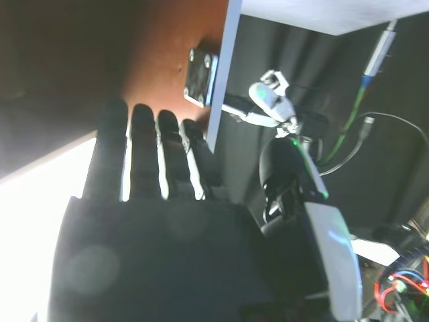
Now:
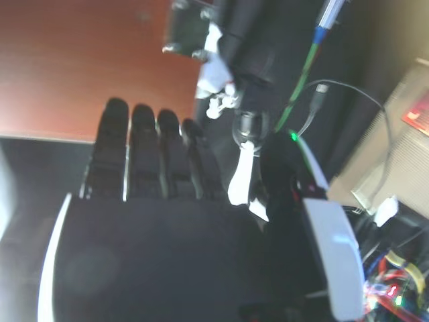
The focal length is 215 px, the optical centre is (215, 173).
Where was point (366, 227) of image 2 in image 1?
[414, 243]
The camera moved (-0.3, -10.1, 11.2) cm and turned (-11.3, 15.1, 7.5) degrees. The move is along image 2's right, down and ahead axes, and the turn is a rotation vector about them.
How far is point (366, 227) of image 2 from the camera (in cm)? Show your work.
Match in image 1: (414, 243)
Lens distortion: too large to triangulate
Depth ≈ 40.7 cm
